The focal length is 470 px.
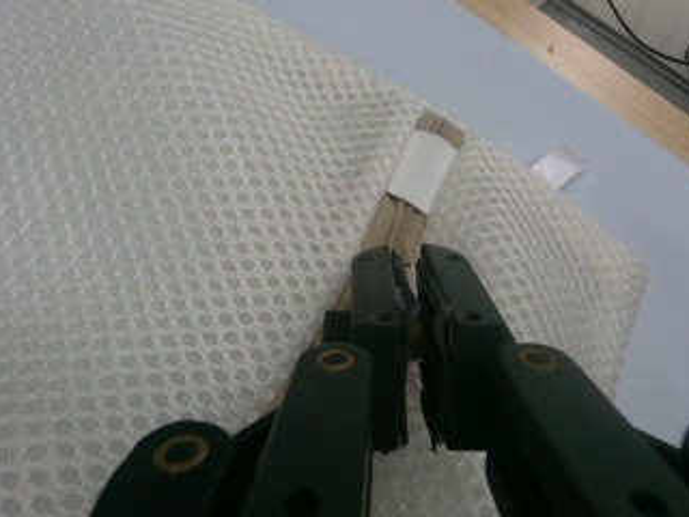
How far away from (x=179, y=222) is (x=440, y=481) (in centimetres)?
7.8

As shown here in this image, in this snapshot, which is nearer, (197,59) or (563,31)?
(197,59)

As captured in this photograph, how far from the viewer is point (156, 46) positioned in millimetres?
125

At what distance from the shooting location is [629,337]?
5.22 inches

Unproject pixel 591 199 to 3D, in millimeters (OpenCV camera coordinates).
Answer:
(80, -19, 148)

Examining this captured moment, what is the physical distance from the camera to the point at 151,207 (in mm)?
110

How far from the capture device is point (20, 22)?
0.400ft

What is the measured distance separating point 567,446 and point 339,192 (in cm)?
8.5

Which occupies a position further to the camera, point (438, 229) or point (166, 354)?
point (438, 229)

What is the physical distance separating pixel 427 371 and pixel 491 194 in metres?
0.068

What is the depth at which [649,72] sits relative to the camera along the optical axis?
108.9 cm

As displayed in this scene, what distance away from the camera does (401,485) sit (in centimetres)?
8.2

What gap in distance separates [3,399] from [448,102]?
0.454 ft

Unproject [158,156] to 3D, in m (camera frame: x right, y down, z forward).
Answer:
(-0.045, -0.025, 0.115)

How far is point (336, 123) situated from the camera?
13.2 centimetres

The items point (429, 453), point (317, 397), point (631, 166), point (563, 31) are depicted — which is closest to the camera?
point (317, 397)

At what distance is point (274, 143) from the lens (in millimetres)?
122

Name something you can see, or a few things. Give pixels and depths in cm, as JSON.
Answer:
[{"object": "tag", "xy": [423, 171], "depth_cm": 13.0}]
